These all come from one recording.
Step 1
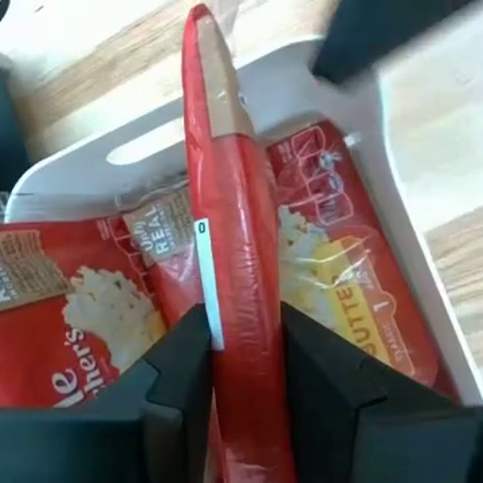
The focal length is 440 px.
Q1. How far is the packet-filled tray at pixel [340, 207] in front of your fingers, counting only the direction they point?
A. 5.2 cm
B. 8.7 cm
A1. B

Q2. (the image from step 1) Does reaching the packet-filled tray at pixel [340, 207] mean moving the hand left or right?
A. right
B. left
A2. A

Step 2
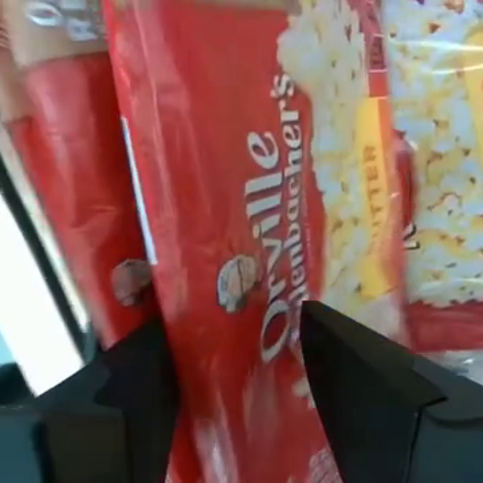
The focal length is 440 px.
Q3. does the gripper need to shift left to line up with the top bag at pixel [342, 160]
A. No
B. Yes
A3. A

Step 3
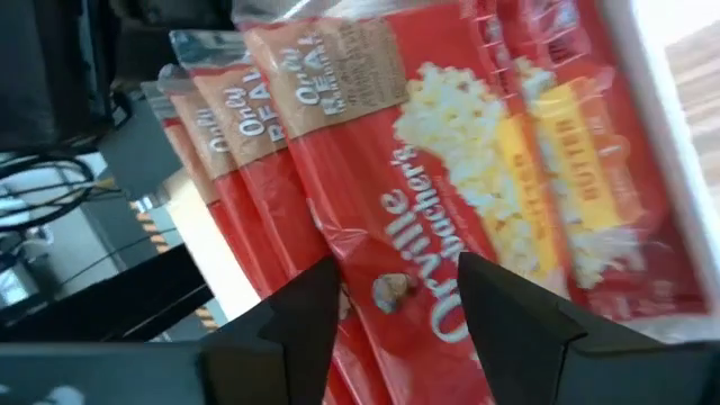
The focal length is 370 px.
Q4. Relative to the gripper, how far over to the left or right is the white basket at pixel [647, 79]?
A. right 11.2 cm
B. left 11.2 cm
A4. A

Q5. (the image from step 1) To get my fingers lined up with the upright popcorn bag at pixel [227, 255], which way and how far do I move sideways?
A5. Left 0.4 cm.

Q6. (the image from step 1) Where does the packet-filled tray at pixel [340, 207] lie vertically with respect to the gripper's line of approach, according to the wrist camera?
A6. Up 0.6 cm.

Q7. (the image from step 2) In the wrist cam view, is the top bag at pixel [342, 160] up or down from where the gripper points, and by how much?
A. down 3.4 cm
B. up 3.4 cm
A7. B

